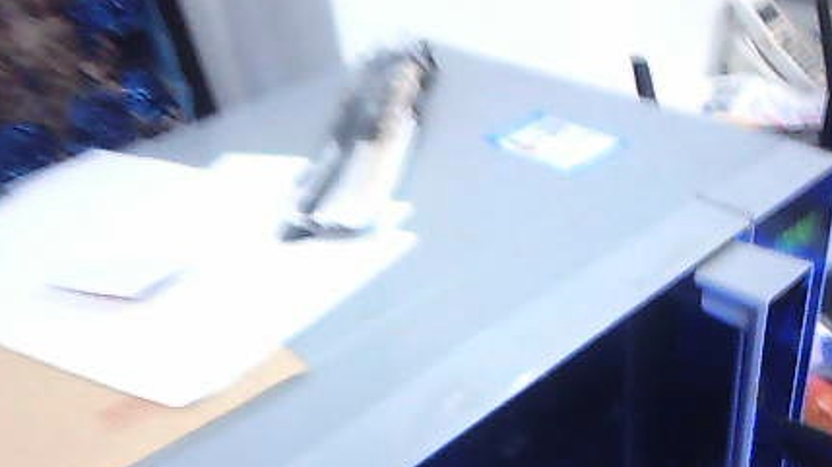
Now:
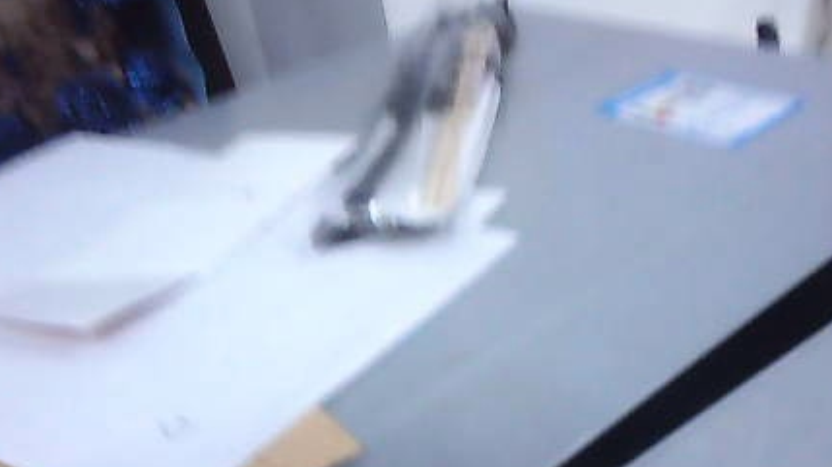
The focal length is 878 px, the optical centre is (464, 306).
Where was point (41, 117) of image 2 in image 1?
[56, 124]
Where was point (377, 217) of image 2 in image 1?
[324, 223]
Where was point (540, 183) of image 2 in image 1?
[437, 198]
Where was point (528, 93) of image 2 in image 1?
[438, 126]
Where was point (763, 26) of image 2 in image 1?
[638, 64]
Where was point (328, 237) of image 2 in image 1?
[290, 235]
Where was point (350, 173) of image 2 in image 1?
[305, 188]
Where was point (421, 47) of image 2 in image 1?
[360, 87]
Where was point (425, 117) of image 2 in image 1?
[360, 146]
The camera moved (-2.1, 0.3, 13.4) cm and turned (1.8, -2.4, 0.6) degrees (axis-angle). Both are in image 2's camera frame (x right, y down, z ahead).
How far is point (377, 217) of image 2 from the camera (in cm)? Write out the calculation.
In image 1: (324, 223)
Lens distortion: small
With the camera's turn undone = (324, 223) rotated by (-1.8, 2.4, -0.6) degrees = (361, 252)
Disparity in y = 252 - 217 = 35 px
Pixels from centre = 252 - 306 = -54 px
Depth = (focal length · move down - pixels from centre · move ahead) / disparity = (878 · 0.3 - (-54) · 13.4) / 35 = (263.4 - (-723.6)) / 35 = 987 / 35 = 28.2 cm
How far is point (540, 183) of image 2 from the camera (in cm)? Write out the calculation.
In image 1: (437, 198)
Lens distortion: small
With the camera's turn undone = (437, 198) rotated by (-1.8, 2.4, -0.6) degrees = (473, 226)
Disparity in x = 473 - 540 = -67 px
Pixels from centre = 473 - 464 = 9 px
Depth = (focal length · move right - pixels from centre · move ahead) / disparity = (878 · (-2.1) - 9 · 13.4) / (-67) = (-1843.8 - 120.6) / (-67) = -1964.4 / (-67) = 29.3 cm
